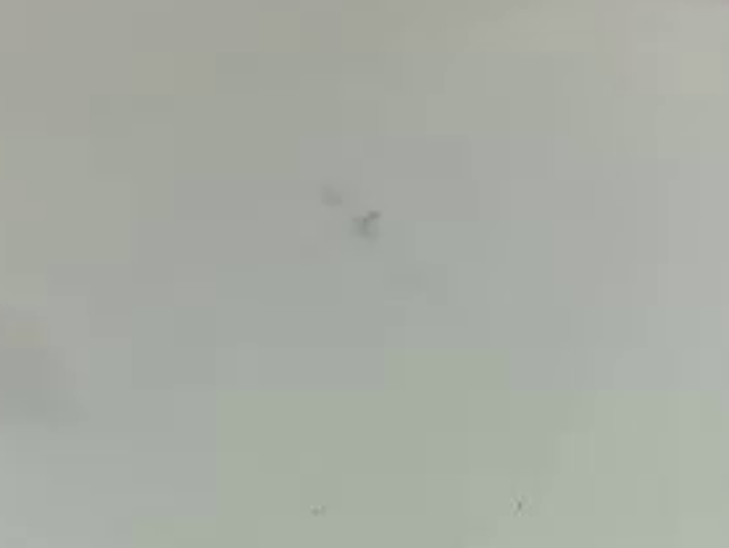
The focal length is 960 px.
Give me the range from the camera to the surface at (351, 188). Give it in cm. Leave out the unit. 27.0
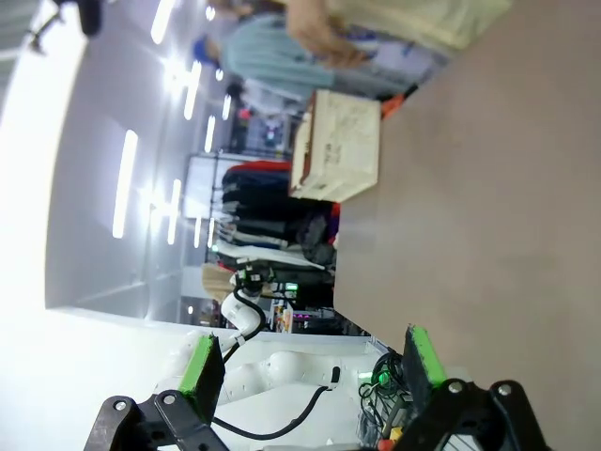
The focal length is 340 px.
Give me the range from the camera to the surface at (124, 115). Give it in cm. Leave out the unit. 283.2
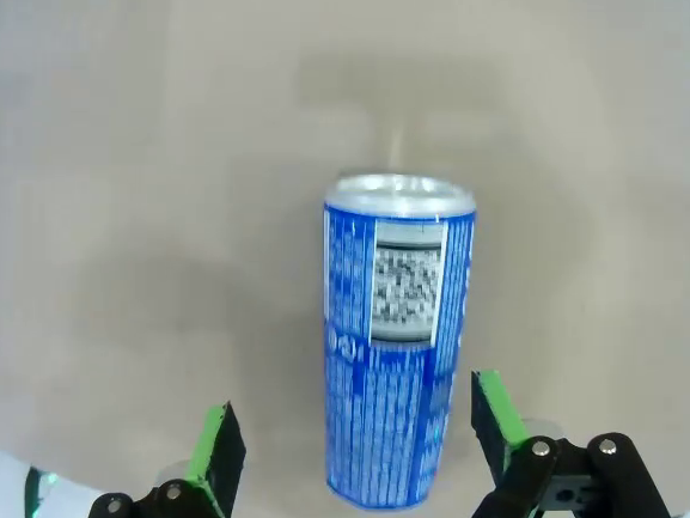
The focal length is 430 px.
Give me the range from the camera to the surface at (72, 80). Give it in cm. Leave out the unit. 14.2
